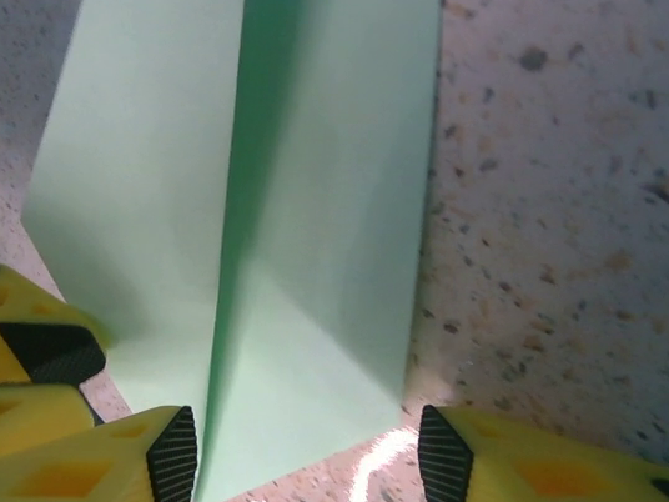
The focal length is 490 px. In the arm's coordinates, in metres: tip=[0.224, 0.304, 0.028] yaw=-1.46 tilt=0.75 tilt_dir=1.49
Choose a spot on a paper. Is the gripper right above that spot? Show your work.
Paper: pixel (341, 25)
Where the gripper would land: (372, 381)
Error right in the picture ≈ -0.009 m
Error up in the picture ≈ 0.073 m
Picture right, in the arm's axes = (cos(yaw), sin(yaw)) = (cos(-1.46), sin(-1.46)) = (0.111, -0.994)
Picture up, in the arm's axes = (-sin(yaw), cos(yaw)) = (0.994, 0.111)
Move = error right · picture right + error up · picture up = -0.009 · (0.111, -0.994) + 0.073 · (0.994, 0.111) = (0.072, 0.017) m
New position = tip + move = (0.224, 0.304) + (0.072, 0.017) = (0.296, 0.321) m
Length of the move = √(0.072² + 0.017²) = 0.074 m
Lined up (within 0.02 m)? 0.074 ≥ 0.02, so no
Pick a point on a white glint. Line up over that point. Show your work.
White glint: pixel (402, 440)
Where the gripper would land: (372, 381)
Error right in the picture ≈ 0.008 m
Error up in the picture ≈ -0.011 m
Picture right, in the arm's axes = (cos(yaw), sin(yaw)) = (cos(-1.46), sin(-1.46)) = (0.111, -0.994)
Picture up, in the arm's axes = (-sin(yaw), cos(yaw)) = (0.994, 0.111)
Move = error right · picture right + error up · picture up = 0.008 · (0.111, -0.994) + (-0.011) · (0.994, 0.111) = (-0.010, -0.009) m
New position = tip + move = (0.224, 0.304) + (-0.010, -0.009) = (0.214, 0.295) m
Length of the move = √((-0.010)² + (-0.009)²) = 0.013 m
Lined up to begin with (within 0.02 m)? 0.013 < 0.02, so yes
